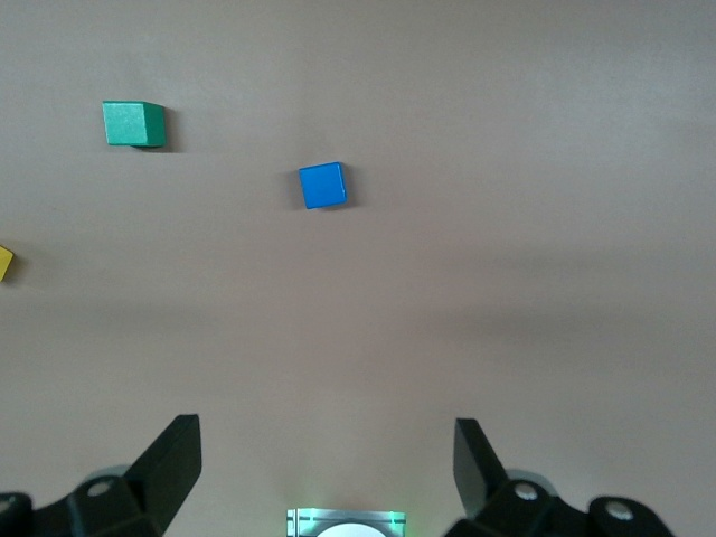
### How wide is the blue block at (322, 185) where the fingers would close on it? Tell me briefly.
Approximately 5.5 cm.

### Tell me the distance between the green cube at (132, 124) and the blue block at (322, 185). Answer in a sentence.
The distance is about 23.1 cm.

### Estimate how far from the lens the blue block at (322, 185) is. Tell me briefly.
Close to 52.0 cm.

